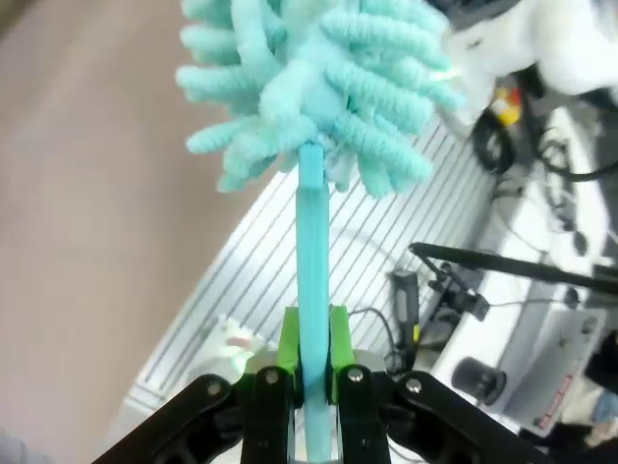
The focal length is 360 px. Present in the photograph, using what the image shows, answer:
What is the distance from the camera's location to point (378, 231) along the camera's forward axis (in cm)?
70.6

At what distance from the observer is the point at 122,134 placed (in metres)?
0.374

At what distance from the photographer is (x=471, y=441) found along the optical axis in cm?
7.6

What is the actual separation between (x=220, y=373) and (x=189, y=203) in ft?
0.987

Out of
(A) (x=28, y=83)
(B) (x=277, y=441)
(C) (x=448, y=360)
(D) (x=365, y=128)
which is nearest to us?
(B) (x=277, y=441)

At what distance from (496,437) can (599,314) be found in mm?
909

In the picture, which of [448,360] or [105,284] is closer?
[105,284]

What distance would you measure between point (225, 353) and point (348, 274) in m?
0.275

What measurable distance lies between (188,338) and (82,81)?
0.438m

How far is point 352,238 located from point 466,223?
0.321 meters

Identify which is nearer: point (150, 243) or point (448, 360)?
point (150, 243)

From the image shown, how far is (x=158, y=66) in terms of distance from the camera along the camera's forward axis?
0.382 metres

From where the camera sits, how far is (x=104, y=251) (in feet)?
1.239

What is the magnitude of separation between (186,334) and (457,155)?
2.276 ft

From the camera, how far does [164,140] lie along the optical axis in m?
0.396

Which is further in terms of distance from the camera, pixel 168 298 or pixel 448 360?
pixel 448 360

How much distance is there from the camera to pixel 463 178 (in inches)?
31.12

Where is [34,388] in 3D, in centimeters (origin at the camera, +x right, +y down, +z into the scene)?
(-37.0, 20.8, 34.3)

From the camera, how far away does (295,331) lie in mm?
125

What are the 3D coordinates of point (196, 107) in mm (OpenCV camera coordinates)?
(-138, -154, 408)

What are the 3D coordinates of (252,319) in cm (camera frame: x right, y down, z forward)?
(-10.0, 15.6, 61.5)

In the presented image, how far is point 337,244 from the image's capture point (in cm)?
67.1

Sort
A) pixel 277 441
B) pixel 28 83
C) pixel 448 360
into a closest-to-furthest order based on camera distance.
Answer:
pixel 277 441 → pixel 28 83 → pixel 448 360
